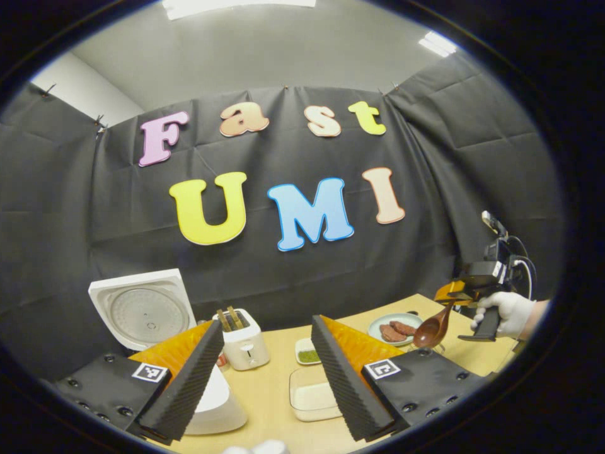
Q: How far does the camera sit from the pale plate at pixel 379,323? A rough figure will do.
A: about 0.66 m
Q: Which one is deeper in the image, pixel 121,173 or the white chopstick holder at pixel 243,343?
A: pixel 121,173
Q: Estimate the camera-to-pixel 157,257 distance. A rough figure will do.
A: about 0.72 m
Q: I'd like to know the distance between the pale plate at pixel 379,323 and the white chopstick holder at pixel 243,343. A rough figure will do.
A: about 0.51 m
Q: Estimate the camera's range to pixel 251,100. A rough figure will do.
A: about 0.92 m
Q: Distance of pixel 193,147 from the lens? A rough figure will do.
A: about 0.83 m
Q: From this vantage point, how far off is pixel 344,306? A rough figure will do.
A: about 0.91 m
